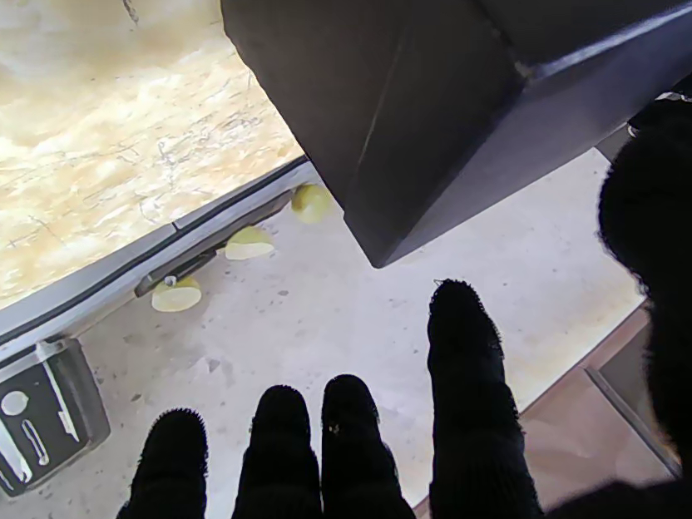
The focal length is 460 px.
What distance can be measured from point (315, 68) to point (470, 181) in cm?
7.3

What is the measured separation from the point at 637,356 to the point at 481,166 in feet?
1.32

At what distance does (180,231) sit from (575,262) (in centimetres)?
40.6

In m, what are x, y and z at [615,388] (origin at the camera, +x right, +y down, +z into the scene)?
(0.250, 0.120, 0.401)

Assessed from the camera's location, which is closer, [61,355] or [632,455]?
[632,455]

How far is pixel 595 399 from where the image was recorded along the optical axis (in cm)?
39.5

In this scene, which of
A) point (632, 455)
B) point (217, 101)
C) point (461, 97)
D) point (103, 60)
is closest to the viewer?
point (461, 97)

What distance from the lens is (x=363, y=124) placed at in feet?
0.49

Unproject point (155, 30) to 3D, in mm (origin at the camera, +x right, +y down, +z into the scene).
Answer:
(-90, -109, 222)

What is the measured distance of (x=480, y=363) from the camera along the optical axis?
0.12 metres

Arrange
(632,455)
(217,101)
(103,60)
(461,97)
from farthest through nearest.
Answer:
1. (632,455)
2. (217,101)
3. (103,60)
4. (461,97)

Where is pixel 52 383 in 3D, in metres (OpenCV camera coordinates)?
(-0.267, 0.113, 0.449)

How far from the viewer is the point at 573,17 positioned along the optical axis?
0.08 metres

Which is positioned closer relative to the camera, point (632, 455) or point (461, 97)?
point (461, 97)

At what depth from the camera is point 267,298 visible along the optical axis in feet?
1.51

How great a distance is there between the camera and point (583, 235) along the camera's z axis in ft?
1.57

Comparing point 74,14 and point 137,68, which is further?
point 137,68

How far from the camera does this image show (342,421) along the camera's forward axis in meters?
0.13

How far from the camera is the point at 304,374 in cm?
42.5

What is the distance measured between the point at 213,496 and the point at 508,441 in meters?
0.37

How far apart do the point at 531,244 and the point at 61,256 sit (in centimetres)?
42.4

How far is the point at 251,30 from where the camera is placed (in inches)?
8.06

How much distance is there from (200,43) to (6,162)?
11.7cm
